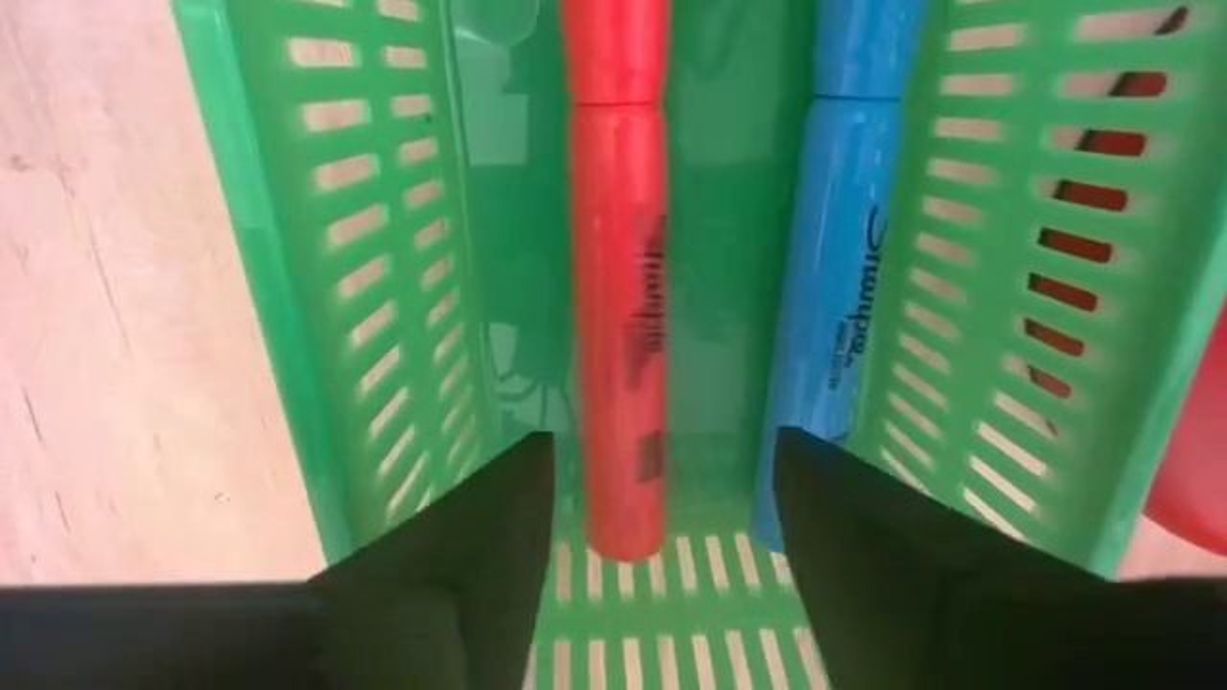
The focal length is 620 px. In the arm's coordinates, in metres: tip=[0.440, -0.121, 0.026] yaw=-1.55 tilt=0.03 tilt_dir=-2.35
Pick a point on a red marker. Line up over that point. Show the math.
Red marker: pixel (616, 29)
Where the gripper would land: (664, 433)
Offset right in the image ≈ -0.009 m
Offset up in the image ≈ 0.067 m
Image right, in the arm's axes = (cos(yaw), sin(yaw)) = (cos(-1.55), sin(-1.55)) = (0.021, -1.000)
Image up, in the arm's axes = (-sin(yaw), cos(yaw)) = (1.000, 0.021)
Move = offset right × image right + offset up × image up = -0.009 × (0.021, -1.000) + 0.067 × (1.000, 0.021) = (0.067, 0.010) m
Goal = tip + move = (0.440, -0.121) + (0.067, 0.010) = (0.507, -0.111) m
Distance to move = √(0.067² + 0.010²) = 0.068 m
Lined up already (within 0.02 m)? 0.068 ≥ 0.02, so no
